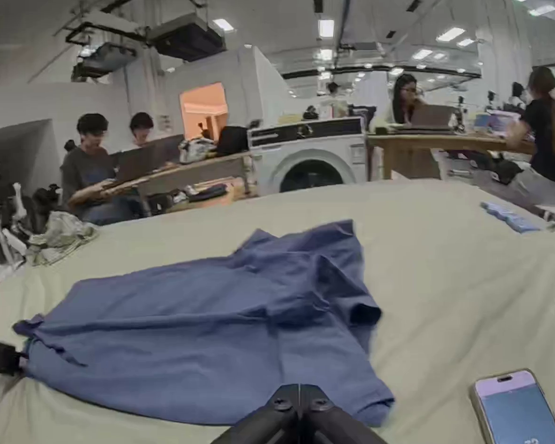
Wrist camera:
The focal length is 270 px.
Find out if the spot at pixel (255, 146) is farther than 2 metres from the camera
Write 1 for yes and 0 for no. 0
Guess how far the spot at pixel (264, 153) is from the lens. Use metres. Around 1.38 metres
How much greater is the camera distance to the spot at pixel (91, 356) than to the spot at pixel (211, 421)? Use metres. Around 0.09 metres
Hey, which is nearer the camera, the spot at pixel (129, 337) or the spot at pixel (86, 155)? The spot at pixel (129, 337)
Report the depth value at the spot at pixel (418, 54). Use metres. Around 6.63 metres
